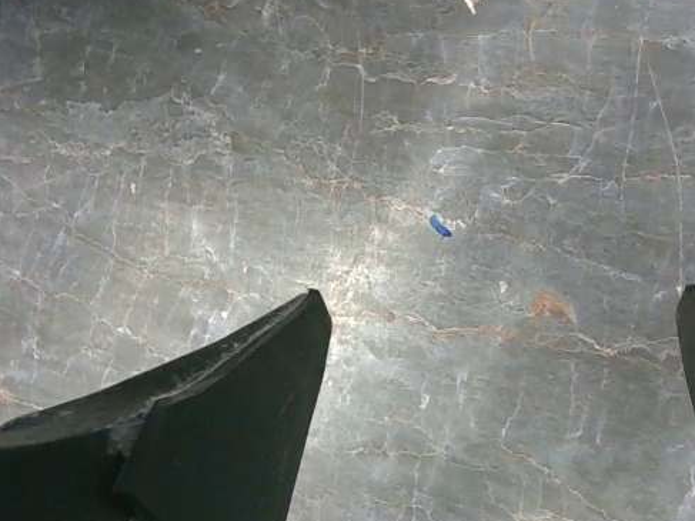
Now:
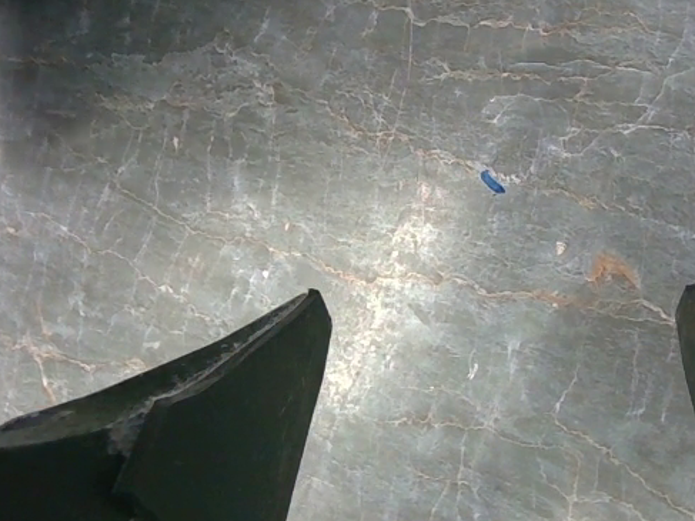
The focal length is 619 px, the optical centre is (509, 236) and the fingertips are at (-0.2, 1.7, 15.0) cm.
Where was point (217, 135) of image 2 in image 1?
[175, 182]
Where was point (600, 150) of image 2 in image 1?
[537, 197]
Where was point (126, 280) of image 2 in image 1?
[82, 323]
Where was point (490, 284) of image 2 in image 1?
[439, 321]
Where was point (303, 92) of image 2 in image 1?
[259, 141]
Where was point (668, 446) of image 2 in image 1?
[603, 464]
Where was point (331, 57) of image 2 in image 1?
[287, 109]
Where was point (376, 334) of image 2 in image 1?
[332, 370]
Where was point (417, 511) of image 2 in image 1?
out of view
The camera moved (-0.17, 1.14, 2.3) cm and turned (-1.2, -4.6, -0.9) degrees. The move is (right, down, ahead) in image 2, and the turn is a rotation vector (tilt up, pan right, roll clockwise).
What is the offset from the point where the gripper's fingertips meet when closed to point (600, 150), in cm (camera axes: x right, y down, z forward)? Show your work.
Same point in image 1: (537, 197)
Lens distortion: small
Without the rotation = (537, 197) rotated by (1.2, 4.6, 0.9) degrees = (588, 184)
Shift in y = 184 − 150 = 34 px
Pixels from centre = 184 − 236 = -52 px
Depth = (focal length × move down − pixels from centre × move ahead) ÷ shift = (619 × 1.14 − (-52) × 2.3) ÷ 34 = (705.66 − (-119.6)) ÷ 34 = 825.26 ÷ 34 = 24.3 cm
Right of the camera = (x − centre x) × depth ÷ focal length = (600 − 509) × 24.3 ÷ 619 = 3.6 cm
Down from the camera = (y − centre y) × depth ÷ focal length = (150 − 236) × 24.3 ÷ 619 = -3.4 cm
Offset = (right, down, depth) − fingertips = (3.6, -3.4, 24.3) − (-0.2, 1.7, 15.0) = (3.8, -5.1, 9.3) cm
Would the fingertips close on that exact spot? no
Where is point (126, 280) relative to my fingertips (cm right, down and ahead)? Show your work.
Same point in image 1: (82, 323)
Lens distortion: small
Without the rotation = (82, 323) rotated by (1.2, 4.6, 0.9) degrees = (151, 300)
Shift in x = 151 − 126 = 25 px
Pixels from centre = 151 − 509 = -358 px
Depth = (focal length × move right − pixels from centre × move ahead) ÷ shift = (619 × (-0.17) − (-358) × 2.3) ÷ 25 = (-105.23 − (-823.4)) ÷ 25 = 718.17 ÷ 25 = 28.7 cm
Right of the camera ≈ -17.9 cm
Down from the camera ≈ 2.1 cm
Offset = (right, down, depth) − fingertips = (-17.9, 2.1, 28.7) − (-0.2, 1.7, 15.0) = (-17.7, 0.4, 13.7) cm
Would the fingertips close on that exact spot? no
